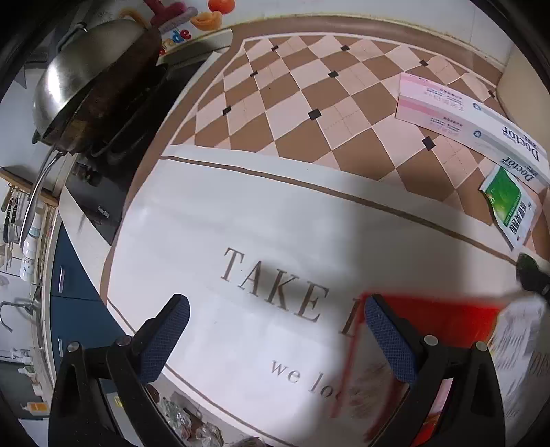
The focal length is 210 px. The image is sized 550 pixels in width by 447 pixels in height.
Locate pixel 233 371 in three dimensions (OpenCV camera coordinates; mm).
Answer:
(-39, 126, 157)

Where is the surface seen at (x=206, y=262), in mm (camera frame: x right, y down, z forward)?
(-68, 30, 195)

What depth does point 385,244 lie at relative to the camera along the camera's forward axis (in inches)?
5.88

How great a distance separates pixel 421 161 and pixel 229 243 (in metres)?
0.202

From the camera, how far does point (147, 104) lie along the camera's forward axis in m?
0.268

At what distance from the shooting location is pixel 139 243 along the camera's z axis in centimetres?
23.5

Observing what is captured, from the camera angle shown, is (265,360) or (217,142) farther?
(217,142)

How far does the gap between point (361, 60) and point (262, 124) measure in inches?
7.66

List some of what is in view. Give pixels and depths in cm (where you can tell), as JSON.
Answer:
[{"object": "long box", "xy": [457, 120]}, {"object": "red packet", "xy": [437, 320], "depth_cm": 11.5}, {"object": "wok lid", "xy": [79, 86]}, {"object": "table", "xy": [309, 113], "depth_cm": 21.2}]

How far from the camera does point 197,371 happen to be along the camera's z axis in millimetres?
166

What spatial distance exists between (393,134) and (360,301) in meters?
0.164

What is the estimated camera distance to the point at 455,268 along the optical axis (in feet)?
0.399

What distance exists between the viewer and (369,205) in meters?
0.163

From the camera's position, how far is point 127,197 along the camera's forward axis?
272 millimetres

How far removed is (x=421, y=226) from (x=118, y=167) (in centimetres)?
49.8

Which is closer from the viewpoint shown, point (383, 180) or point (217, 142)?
point (383, 180)

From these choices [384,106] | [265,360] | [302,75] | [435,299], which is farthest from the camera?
[302,75]

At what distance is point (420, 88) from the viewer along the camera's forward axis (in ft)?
0.531
